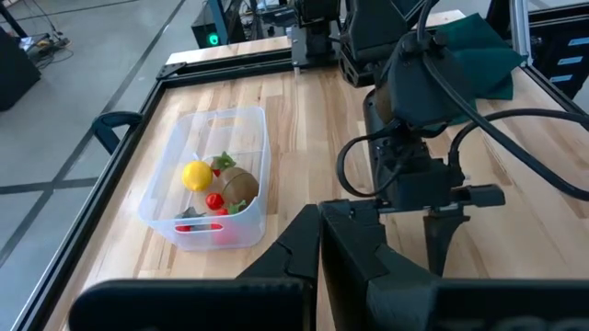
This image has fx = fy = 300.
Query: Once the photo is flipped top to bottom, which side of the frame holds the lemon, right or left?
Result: Left
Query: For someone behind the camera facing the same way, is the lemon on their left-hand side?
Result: Yes
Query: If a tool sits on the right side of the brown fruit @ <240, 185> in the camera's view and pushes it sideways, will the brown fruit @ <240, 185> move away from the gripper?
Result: Yes
